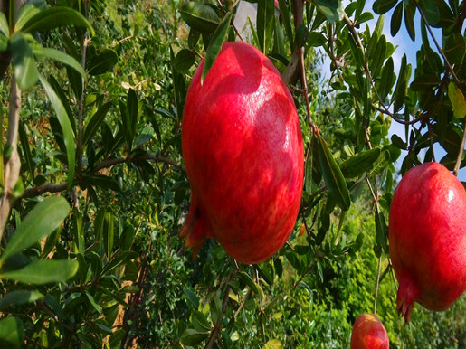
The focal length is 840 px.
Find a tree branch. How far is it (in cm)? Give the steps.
Position in the image: (99, 167)
Edge pixels: (23, 193), (174, 160)
Apparent span = sqrt((174 - 23)^2 + (193 - 160)^2) = 155 px
Physical span: about 10.4 cm
Depth = focal length * physical span / apparent span = 840 * 10.4 / 155 = 56.4 cm
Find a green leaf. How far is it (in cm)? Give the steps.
Position in the image: (64, 128)
Edge pixels: (42, 76), (71, 187)
Apparent span = sqrt((71 - 42)^2 + (187 - 76)^2) = 115 px
Physical span: about 5.6 cm
Depth = focal length * physical span / apparent span = 840 * 5.6 / 115 = 40.9 cm
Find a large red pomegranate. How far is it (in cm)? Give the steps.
Position in the image: (242, 155)
Edge pixels: (238, 42), (245, 262)
Apparent span = sqrt((245 - 238)^2 + (262 - 42)^2) = 220 px
Physical span: about 11.8 cm
Depth = focal length * physical span / apparent span = 840 * 11.8 / 220 = 45.1 cm
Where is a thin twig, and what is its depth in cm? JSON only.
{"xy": [83, 86], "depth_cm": 60.3}
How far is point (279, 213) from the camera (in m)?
0.457
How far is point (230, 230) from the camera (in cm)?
45.3
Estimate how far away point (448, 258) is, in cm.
52.3
